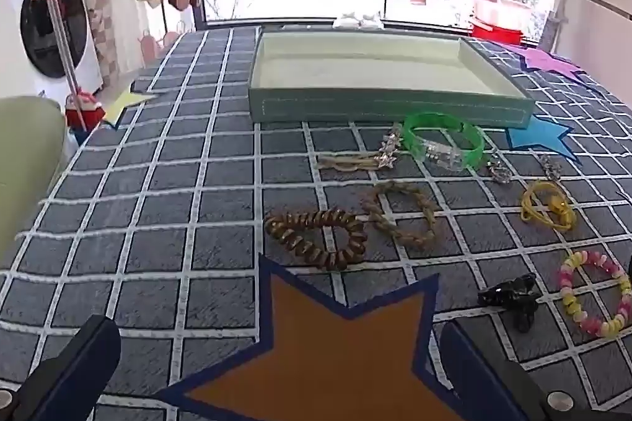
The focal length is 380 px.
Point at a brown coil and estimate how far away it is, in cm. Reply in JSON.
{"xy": [282, 228], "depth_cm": 21.7}
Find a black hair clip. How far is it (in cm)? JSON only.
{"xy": [516, 295], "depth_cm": 17.4}
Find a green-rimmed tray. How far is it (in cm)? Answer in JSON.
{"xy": [310, 74], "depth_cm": 42.5}
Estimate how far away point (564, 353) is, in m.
0.157
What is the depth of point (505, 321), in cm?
17.9
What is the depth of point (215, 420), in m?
0.151
